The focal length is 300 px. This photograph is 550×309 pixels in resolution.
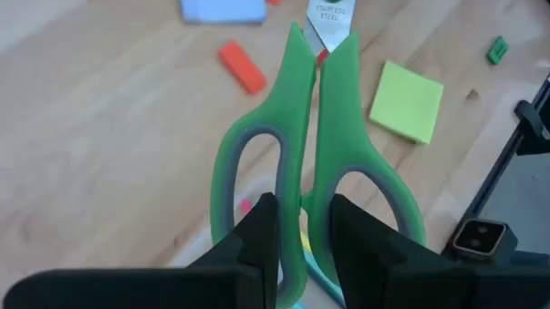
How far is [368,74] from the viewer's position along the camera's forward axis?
0.33 m

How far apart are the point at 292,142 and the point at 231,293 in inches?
2.32

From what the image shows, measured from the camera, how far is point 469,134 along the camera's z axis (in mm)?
373

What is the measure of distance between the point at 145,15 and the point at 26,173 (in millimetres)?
155

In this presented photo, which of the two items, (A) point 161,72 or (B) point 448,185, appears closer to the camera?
(A) point 161,72

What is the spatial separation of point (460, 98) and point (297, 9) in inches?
9.36

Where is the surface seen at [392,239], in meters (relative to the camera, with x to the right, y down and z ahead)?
(0.028, 0.020, 0.070)

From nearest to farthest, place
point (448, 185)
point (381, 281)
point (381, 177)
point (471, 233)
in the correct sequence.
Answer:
point (381, 281), point (381, 177), point (471, 233), point (448, 185)

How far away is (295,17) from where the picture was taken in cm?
30.5

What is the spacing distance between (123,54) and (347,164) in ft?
0.75

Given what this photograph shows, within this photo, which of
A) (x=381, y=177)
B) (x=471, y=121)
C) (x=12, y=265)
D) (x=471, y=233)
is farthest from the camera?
(x=471, y=121)

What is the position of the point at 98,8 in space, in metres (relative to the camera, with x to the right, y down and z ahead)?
(-0.145, -0.119, 0.242)

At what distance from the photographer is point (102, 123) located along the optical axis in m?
0.23

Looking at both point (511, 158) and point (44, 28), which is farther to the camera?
point (511, 158)

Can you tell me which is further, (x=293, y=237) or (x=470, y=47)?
(x=470, y=47)

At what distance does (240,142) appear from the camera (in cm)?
9.8

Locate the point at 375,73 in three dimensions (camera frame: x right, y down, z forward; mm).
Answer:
(113, -91, 332)

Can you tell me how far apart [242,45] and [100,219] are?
193 mm

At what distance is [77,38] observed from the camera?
9.22 inches

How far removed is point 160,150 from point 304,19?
7.72 inches

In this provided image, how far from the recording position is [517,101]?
1.360ft

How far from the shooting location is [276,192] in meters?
0.10

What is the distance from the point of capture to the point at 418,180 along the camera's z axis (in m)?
0.34
